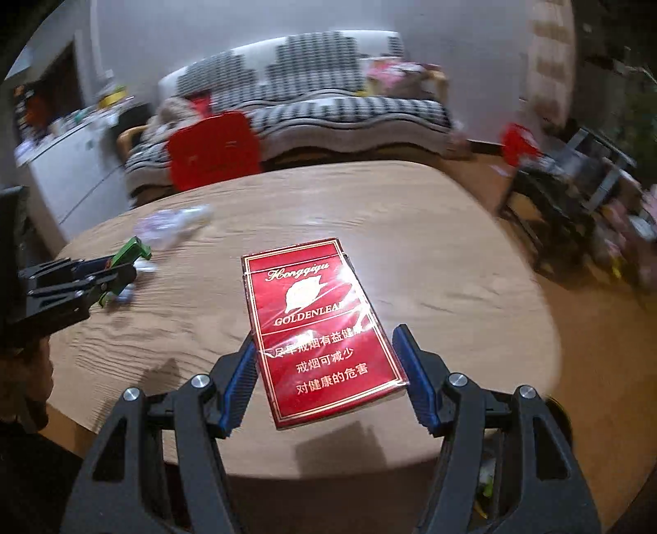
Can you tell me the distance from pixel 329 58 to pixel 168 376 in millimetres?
1594

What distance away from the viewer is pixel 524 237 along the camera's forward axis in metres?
0.929

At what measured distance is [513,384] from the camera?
16.9cm

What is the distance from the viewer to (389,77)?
90.8 cm

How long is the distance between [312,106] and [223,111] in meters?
0.656

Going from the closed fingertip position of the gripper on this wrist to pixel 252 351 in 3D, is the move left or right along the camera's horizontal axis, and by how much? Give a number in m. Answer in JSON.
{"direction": "left", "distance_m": 0.033}

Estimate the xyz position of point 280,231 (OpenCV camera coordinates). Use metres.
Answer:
(-0.071, -0.055, 0.355)

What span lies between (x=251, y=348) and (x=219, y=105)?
1.609 meters

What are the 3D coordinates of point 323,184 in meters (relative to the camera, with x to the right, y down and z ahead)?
(-0.011, -0.156, 0.444)

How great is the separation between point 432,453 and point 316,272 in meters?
0.168

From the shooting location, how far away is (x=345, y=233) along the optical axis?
33.6cm

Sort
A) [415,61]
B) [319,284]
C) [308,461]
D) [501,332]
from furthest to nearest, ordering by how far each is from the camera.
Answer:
1. [415,61]
2. [501,332]
3. [308,461]
4. [319,284]

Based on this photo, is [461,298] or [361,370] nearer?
[361,370]

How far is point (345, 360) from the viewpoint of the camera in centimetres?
9.2

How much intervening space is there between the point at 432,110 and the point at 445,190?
73.6 cm

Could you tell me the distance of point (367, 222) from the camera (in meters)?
0.350

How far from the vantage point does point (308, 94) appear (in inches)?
45.68

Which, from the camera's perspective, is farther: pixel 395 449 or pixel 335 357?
pixel 395 449

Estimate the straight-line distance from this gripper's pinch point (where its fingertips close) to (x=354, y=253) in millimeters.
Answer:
190

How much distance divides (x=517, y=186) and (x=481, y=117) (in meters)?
1.020

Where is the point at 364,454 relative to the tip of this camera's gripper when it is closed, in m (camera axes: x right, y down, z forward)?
(0.025, 0.105, 0.025)

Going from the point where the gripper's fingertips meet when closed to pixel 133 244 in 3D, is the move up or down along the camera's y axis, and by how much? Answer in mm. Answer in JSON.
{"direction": "up", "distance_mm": 59}

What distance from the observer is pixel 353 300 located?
0.111 meters

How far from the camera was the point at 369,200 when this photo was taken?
0.391m

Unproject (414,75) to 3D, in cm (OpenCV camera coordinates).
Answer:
(39.0, -89.9, 86.3)

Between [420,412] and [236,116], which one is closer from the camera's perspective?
[420,412]

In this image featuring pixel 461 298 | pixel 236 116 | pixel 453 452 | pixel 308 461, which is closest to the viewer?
pixel 453 452
